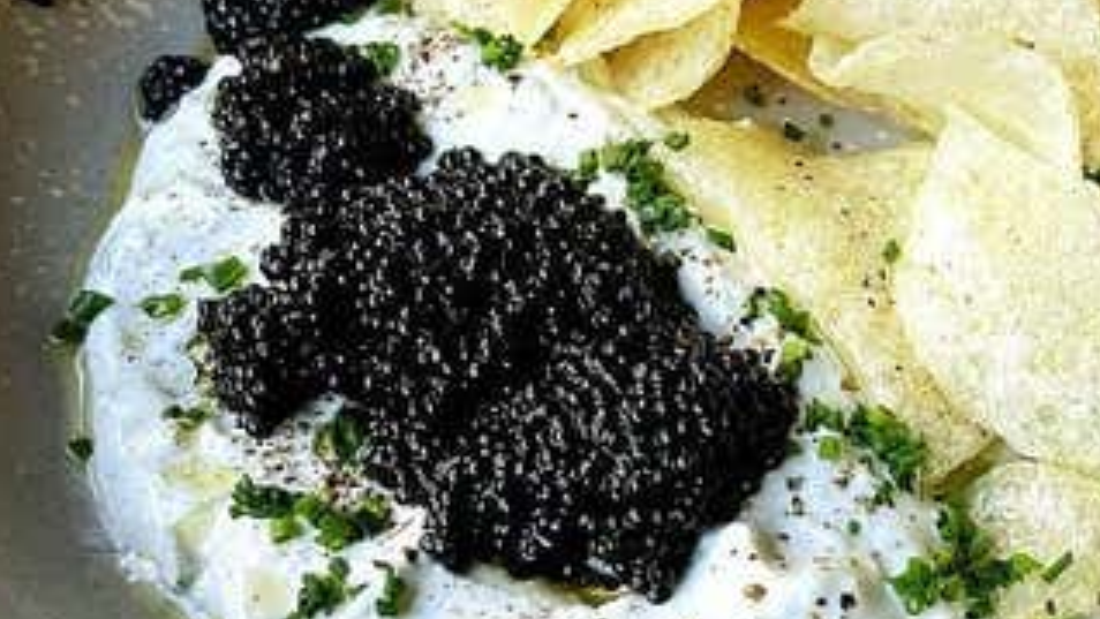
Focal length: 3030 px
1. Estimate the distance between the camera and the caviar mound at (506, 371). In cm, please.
Close to 37.5 centimetres.
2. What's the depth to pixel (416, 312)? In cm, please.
I'd estimate 37.6 centimetres.
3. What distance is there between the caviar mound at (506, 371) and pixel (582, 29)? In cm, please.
The distance is about 6.1 centimetres.
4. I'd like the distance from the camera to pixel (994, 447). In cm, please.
The camera is 38.3 centimetres from pixel (994, 447).
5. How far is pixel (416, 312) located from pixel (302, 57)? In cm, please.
Just about 5.5 centimetres.
